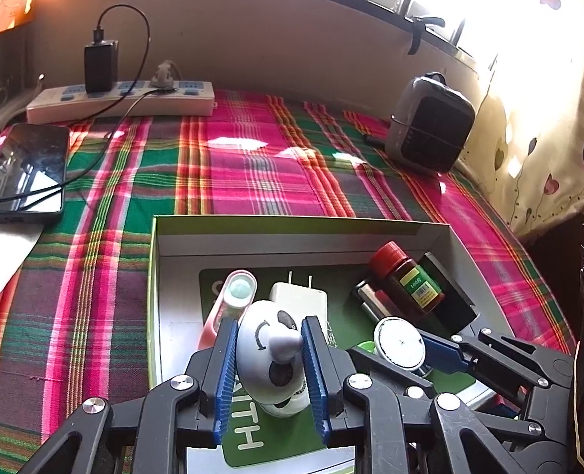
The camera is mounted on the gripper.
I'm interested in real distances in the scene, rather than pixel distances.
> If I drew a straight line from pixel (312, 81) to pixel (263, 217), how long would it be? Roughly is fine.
Approximately 40 centimetres.
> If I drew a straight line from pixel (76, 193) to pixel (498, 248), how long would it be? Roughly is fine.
Approximately 48 centimetres.
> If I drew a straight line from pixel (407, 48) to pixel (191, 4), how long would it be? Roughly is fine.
Approximately 39 centimetres.
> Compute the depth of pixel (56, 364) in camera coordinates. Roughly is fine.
The camera is 11 centimetres from pixel (56, 364).
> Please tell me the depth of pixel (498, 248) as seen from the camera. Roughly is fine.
Around 33 centimetres.
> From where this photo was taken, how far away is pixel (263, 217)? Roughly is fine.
I'd say 18 centimetres.
